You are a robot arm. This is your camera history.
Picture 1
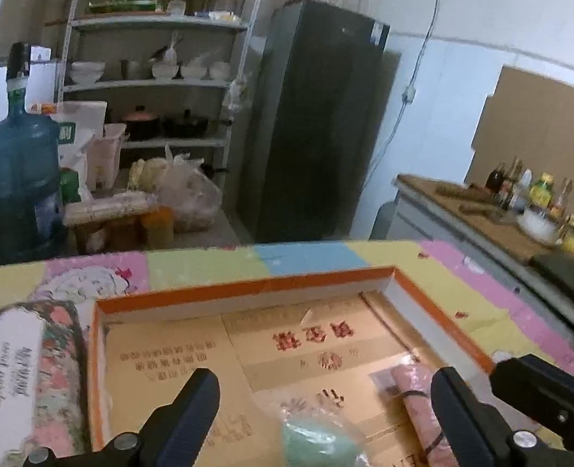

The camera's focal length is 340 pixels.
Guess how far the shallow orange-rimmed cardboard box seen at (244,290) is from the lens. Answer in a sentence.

Looking through the camera, the shallow orange-rimmed cardboard box seen at (244,290) is about 28.3 centimeters away.

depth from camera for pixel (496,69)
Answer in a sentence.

Pixel (496,69) appears at a camera distance of 125.0 centimeters.

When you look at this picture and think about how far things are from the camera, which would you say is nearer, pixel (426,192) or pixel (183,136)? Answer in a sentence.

Checking pixel (426,192) against pixel (183,136), the one with less depth is pixel (426,192).

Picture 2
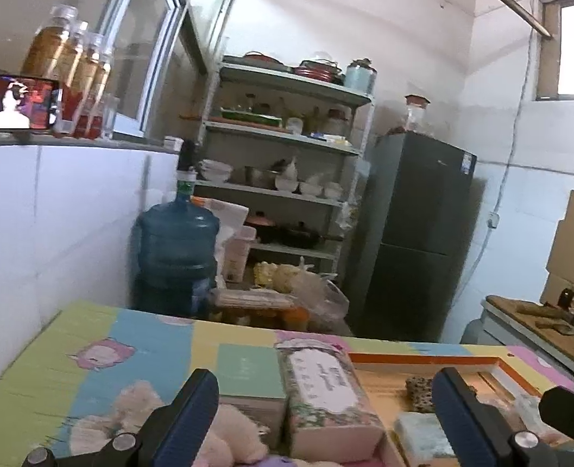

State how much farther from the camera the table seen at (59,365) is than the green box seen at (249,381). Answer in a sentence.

The camera's distance to the table seen at (59,365) is greater than its distance to the green box seen at (249,381) by 4.2 centimeters.

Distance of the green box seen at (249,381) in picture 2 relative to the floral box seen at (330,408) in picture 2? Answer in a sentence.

In the real scene, the floral box seen at (330,408) in picture 2 and the green box seen at (249,381) in picture 2 are separated by 7.8 centimeters, point to point.

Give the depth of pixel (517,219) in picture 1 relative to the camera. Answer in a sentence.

The picture puts pixel (517,219) in picture 1 at a depth of 96.3 centimeters.

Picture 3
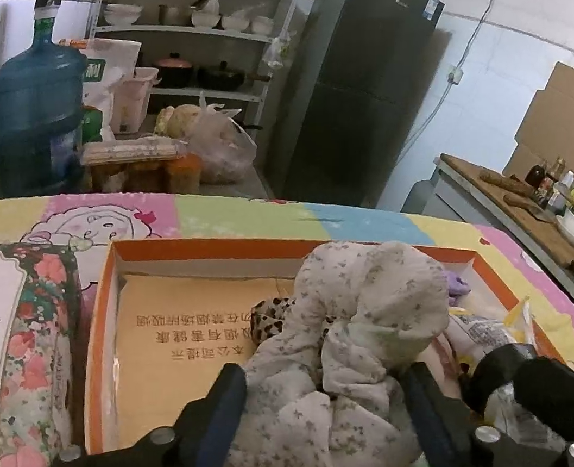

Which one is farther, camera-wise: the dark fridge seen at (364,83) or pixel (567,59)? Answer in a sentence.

Of the dark fridge seen at (364,83) and pixel (567,59), the more remote from the camera is the dark fridge seen at (364,83).

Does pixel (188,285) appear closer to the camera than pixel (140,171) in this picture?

yep

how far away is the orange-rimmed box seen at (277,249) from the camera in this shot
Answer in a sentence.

From where the picture was taken, the orange-rimmed box seen at (277,249) is about 21.1 centimeters away.

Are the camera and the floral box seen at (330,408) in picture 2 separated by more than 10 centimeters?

yep

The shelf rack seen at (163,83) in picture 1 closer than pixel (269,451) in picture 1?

nope

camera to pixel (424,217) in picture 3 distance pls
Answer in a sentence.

The estimated depth of pixel (424,217) in picture 3 from the camera is 39.1 centimeters.

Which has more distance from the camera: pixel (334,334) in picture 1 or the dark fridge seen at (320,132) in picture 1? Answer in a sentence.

Of the dark fridge seen at (320,132) in picture 1 and pixel (334,334) in picture 1, the one with the larger depth is the dark fridge seen at (320,132) in picture 1.

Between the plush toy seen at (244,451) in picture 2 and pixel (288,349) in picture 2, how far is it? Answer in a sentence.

Pixel (288,349) in picture 2 and the plush toy seen at (244,451) in picture 2 are 16.7 centimeters apart.

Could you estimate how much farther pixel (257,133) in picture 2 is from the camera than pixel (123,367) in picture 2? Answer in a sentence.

The additional distance from the camera to pixel (257,133) in picture 2, beyond pixel (123,367) in picture 2, is 158.7 centimeters.

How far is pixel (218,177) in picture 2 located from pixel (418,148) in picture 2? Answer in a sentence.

Going straight from pixel (218,177) in picture 2 to pixel (418,148) in picture 2 covers 121.2 centimeters.

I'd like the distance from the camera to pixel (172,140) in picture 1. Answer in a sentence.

Pixel (172,140) in picture 1 has a depth from the camera of 175.4 centimeters.

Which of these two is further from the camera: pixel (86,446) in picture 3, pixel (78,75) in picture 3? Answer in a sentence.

Given pixel (86,446) in picture 3 and pixel (78,75) in picture 3, the farther one from the lens is pixel (78,75) in picture 3.

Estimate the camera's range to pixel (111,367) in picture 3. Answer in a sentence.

Looking through the camera, pixel (111,367) in picture 3 is about 13.8 centimeters away.

